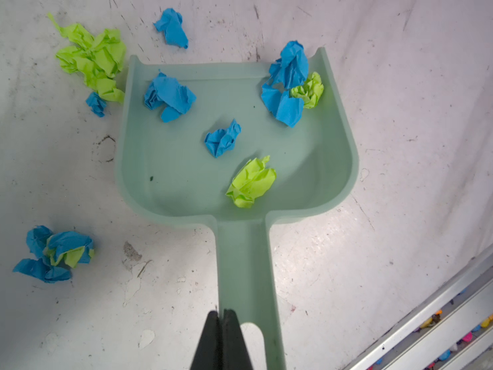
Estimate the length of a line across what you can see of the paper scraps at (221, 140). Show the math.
Real span ≈ 2.8 cm
Edge pixels: (207, 148), (241, 130)
Span in the image = sqrt((241 - 207)^2 + (148 - 130)^2) = 38 px
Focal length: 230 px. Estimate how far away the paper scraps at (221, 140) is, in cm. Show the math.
Depth = focal length * real span / span in the image = 230 * 2.8 / 38 = 16.9 cm
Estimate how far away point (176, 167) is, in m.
0.164
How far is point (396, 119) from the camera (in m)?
0.186
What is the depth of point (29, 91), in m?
0.193
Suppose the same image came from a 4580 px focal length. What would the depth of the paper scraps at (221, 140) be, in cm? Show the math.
Depth = focal length * real span / span in the image = 4580 * 2.8 / 38 = 337.5 cm
